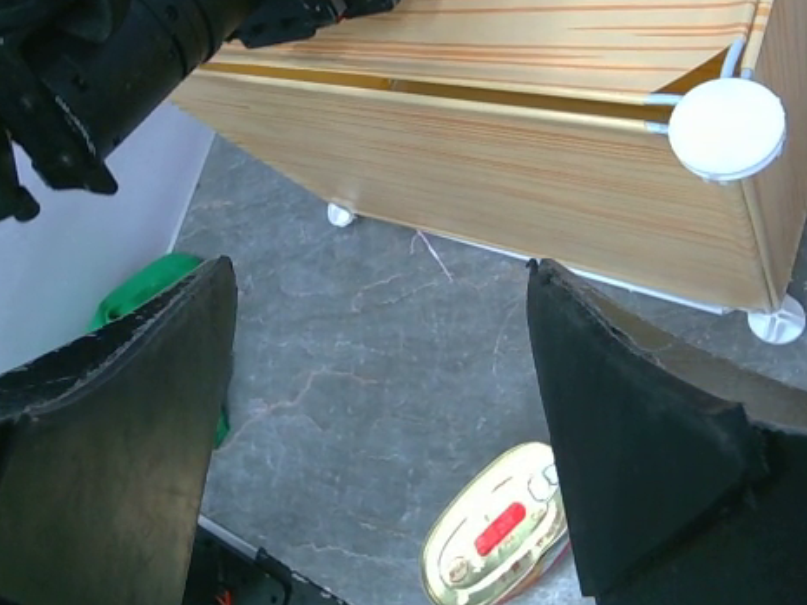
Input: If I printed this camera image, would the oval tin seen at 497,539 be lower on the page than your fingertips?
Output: Yes.
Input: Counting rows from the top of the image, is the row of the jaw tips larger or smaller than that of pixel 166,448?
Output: Smaller.
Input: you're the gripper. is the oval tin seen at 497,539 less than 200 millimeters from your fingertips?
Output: No.
